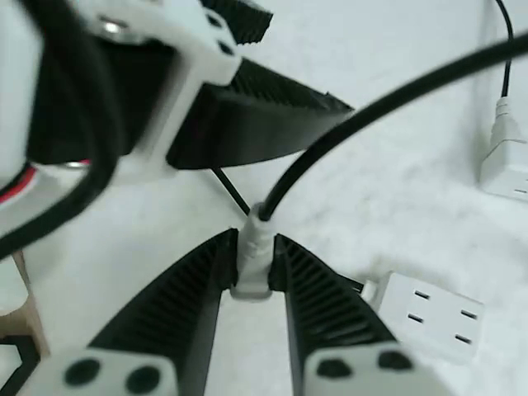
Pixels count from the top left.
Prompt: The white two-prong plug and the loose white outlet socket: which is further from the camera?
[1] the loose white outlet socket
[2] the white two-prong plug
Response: 1

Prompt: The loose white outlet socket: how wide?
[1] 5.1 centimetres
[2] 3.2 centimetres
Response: 2

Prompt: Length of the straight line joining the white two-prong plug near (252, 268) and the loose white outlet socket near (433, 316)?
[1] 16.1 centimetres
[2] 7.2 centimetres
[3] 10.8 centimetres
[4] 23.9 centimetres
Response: 3

